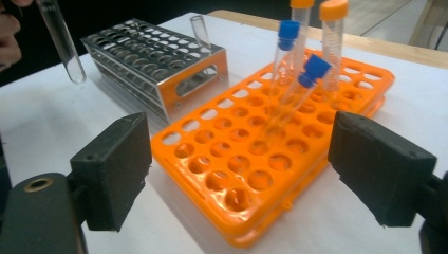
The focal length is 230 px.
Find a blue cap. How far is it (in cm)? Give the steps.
Pixel: (316, 67)
Endpoints: (304, 86), (322, 59)
Size in pixels = √((322 − 304)² + (86 − 59)²) = 32 px
True size ≈ 2.1 cm
Depth = focal length × true size / size in pixels = 230 × 2.1 / 32 = 15.1 cm
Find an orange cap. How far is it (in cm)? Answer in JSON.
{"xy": [333, 11], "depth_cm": 18.2}
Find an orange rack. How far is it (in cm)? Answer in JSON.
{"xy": [243, 184], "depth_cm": 16.8}
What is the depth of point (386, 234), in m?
0.176
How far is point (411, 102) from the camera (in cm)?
27.8
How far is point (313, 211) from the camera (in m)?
0.196
